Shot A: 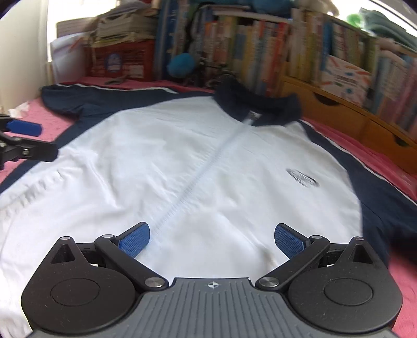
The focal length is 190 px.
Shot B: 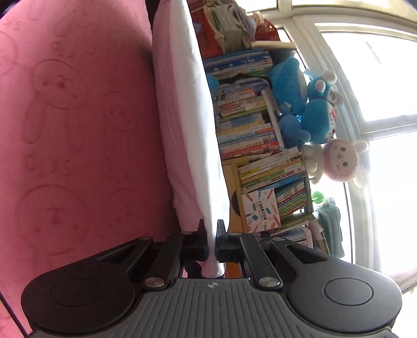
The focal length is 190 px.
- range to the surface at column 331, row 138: 56.4 centimetres
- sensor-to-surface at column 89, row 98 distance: 17.7 centimetres
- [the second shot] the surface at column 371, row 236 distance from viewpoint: 56.3 centimetres
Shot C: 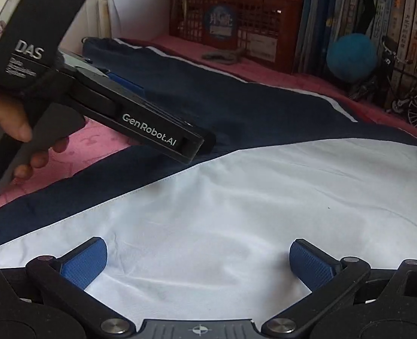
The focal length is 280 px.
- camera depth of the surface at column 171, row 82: 34.9 centimetres
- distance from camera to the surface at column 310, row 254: 10.8 centimetres
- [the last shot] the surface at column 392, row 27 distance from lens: 30.9 centimetres
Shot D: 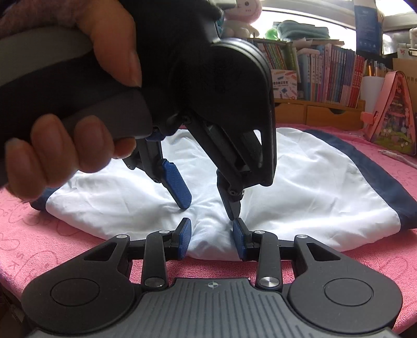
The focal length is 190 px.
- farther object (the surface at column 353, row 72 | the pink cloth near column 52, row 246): the surface at column 353, row 72
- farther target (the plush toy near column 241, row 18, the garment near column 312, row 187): the plush toy
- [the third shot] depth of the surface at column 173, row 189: 18.2 centimetres
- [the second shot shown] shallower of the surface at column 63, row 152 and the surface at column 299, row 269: the surface at column 299, row 269
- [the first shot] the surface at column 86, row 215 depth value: 15.4 centimetres
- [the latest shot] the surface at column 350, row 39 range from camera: 54.7 centimetres
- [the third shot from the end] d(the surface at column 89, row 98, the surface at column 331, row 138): 66.4 centimetres
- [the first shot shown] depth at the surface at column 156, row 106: 36.0 centimetres
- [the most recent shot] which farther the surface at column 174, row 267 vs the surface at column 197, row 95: the surface at column 174, row 267
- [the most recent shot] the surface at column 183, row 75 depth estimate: 7.3 centimetres
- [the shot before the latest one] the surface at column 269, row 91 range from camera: 31.3 centimetres
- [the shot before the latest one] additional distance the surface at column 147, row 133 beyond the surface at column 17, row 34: 6.1 centimetres
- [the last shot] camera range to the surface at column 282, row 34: 52.1 centimetres
